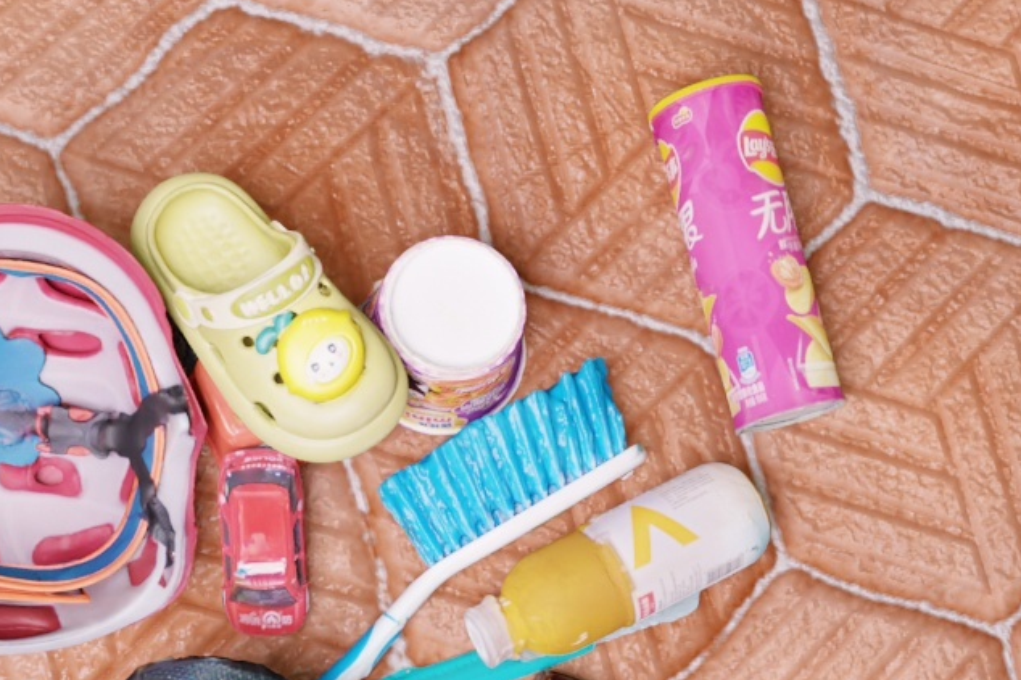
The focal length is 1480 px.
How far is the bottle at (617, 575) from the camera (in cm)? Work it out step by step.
Edge pixels: (471, 643), (761, 497)
Real size across the line of sight: about 19.3 cm
Size in the image = sqrt((761 - 471)^2 + (643 - 497)^2) = 325 px
Depth = focal length * real size / size in the image = 1480 * 19.3 / 325 = 87.9 cm
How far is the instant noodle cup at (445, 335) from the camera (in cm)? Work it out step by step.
Edge pixels: (442, 236), (442, 436)
Real size across the line of sight: about 11.9 cm
Size in the image = 436 - 236 = 200 px
Depth = focal length * real size / size in the image = 1480 * 11.9 / 200 = 88.1 cm
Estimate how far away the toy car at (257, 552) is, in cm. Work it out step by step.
Edge pixels: (257, 447), (268, 635)
Real size across the line of sight: about 10.9 cm
Size in the image = sqrt((268 - 257)^2 + (635 - 447)^2) = 188 px
Depth = focal length * real size / size in the image = 1480 * 10.9 / 188 = 85.8 cm
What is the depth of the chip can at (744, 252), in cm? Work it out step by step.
Edge pixels: (701, 80), (794, 423)
Real size across the line of sight: about 22.0 cm
Size in the image = sqrt((794 - 701)^2 + (423 - 80)^2) = 355 px
Depth = focal length * real size / size in the image = 1480 * 22.0 / 355 = 91.7 cm
